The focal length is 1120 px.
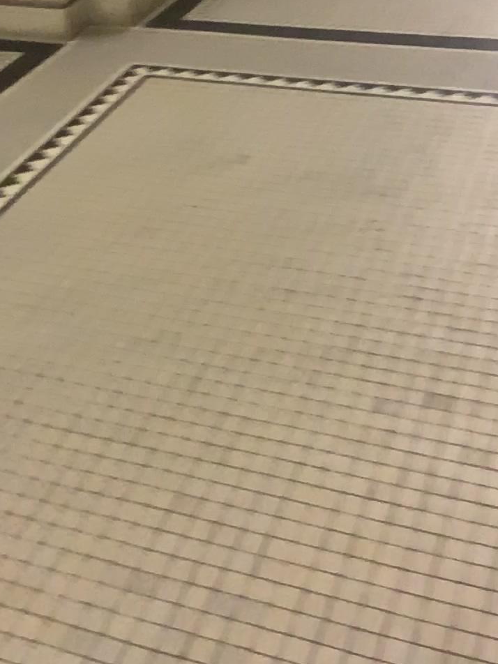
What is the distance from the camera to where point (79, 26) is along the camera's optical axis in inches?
154

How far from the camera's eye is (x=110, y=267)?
2.57 metres

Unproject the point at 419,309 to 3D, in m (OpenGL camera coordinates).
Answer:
(0.36, 0.05, -2.38)

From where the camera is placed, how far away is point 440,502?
1917mm

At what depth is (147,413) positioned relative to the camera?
2.13 metres

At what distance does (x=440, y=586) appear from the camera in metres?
1.77

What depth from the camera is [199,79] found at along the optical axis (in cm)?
349

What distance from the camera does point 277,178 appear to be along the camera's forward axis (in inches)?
115

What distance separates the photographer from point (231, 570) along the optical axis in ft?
5.92

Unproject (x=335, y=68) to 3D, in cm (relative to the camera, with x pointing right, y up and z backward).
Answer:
(28, 84, -351)

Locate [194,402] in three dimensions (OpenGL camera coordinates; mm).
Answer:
(-104, -134, -2148)

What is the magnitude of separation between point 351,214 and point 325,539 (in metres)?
1.08

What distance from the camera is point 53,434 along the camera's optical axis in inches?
81.9
